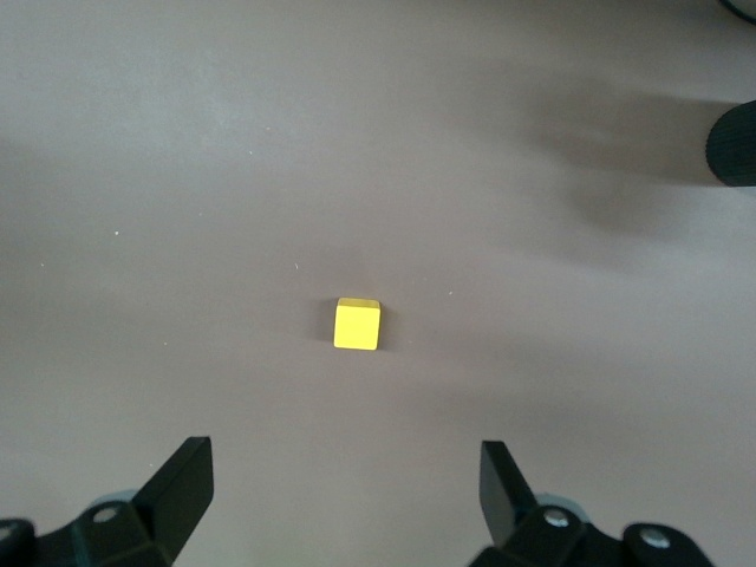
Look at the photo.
Is the separation between the yellow block and the tool tip below 0.17 metres?
no
